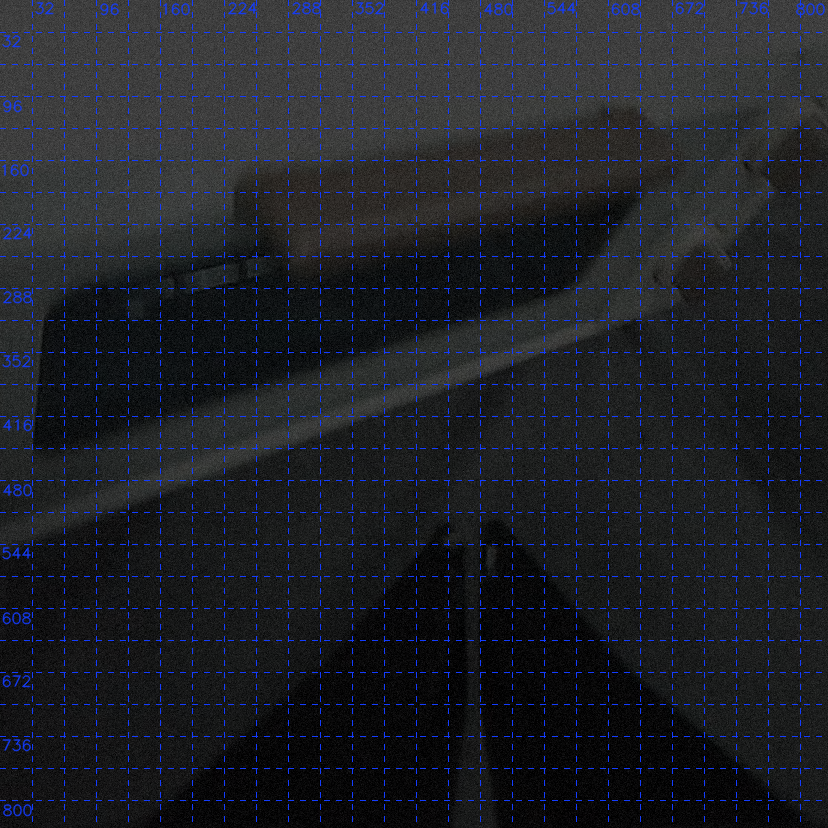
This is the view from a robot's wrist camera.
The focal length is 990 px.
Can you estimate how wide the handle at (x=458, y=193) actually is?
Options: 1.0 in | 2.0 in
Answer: 1.0 in
